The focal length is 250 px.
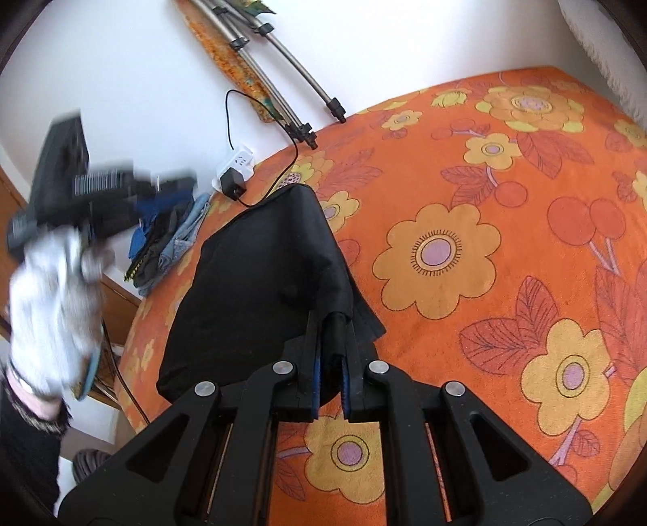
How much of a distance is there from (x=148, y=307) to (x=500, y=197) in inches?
27.99

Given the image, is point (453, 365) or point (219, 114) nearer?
point (453, 365)

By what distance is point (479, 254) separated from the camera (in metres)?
0.160

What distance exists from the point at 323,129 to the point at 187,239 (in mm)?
391

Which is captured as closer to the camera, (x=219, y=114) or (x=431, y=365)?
(x=431, y=365)

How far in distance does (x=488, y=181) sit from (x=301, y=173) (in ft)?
0.966

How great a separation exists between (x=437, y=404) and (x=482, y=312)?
9.8 centimetres

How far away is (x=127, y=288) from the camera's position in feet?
4.640

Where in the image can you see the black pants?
(259,276)

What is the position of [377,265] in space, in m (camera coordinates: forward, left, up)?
(0.209, -0.047, -0.008)

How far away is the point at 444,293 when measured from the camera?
15.8cm

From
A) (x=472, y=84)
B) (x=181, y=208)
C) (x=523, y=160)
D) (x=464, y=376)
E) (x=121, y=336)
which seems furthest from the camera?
(x=121, y=336)

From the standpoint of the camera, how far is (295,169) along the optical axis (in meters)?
0.426

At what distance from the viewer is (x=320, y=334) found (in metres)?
0.102

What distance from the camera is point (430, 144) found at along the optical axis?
273 millimetres

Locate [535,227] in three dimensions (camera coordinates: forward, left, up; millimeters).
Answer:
(140, -165, 22)

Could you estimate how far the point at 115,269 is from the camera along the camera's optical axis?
1.360 m

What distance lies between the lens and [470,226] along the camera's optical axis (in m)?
0.179
